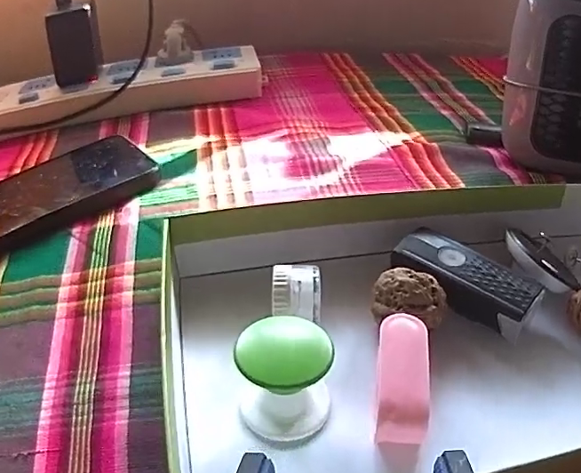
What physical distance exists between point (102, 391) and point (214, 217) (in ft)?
0.292

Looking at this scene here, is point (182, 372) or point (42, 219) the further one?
point (42, 219)

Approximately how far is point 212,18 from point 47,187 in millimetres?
312

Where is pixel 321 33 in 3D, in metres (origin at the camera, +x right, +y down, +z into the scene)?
(0.029, -0.222, 0.568)

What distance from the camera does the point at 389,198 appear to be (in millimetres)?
252

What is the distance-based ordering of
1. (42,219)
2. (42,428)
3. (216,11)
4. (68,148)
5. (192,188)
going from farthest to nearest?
(216,11) → (68,148) → (192,188) → (42,219) → (42,428)

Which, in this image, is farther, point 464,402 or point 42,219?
point 42,219

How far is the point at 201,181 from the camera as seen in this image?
1.084ft

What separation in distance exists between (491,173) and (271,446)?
9.59 inches

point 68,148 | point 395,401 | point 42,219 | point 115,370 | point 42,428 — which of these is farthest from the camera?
point 68,148

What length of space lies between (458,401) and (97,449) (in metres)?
0.140

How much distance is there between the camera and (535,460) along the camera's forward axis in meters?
0.134

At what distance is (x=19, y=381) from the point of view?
0.211 meters

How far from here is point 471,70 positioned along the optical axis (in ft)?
1.738

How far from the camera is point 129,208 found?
312 mm

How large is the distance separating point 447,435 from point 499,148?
25.7 cm

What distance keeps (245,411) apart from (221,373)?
2.2 cm

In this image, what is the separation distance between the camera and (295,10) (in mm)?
552

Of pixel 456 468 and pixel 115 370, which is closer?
pixel 456 468

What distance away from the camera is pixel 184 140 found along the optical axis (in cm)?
37.7

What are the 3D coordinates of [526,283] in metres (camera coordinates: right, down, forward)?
(0.100, 0.018, 0.217)

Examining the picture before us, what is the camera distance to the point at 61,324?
0.238m

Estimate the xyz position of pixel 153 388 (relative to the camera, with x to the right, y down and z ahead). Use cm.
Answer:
(-5.6, 5.9, 20.7)
